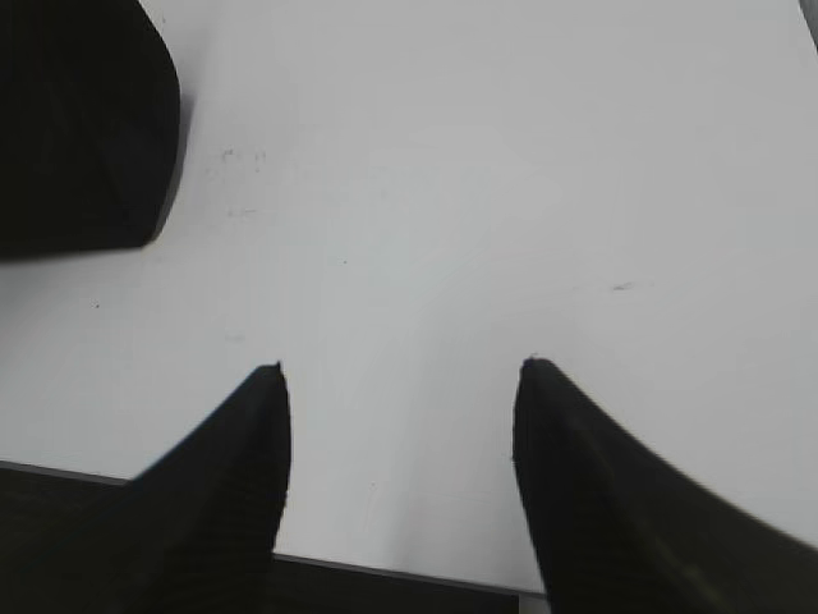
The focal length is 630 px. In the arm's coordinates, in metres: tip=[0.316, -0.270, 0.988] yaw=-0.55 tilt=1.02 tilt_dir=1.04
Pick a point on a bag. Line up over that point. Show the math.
Bag: at (76, 127)
Going straight down, the gripper lands at: (409, 598)
Error right in the image ≈ -0.179 m
Error up in the image ≈ 0.222 m
Image right, in the arm's axes = (cos(yaw), sin(yaw)) = (cos(-0.55), sin(-0.55)) = (0.853, -0.523)
Image up, in the arm's axes = (-sin(yaw), cos(yaw)) = (0.523, 0.853)
Move = error right × image right + error up × image up = -0.179 × (0.853, -0.523) + 0.222 × (0.523, 0.853) = (-0.037, 0.283) m
New position = tip + move = (0.316, -0.270) + (-0.037, 0.283) = (0.279, 0.013) m
Length of the move = √((-0.037)² + 0.283²) = 0.285 m
Lined up before the move (within 0.02 m)? 0.285 ≥ 0.02, so no
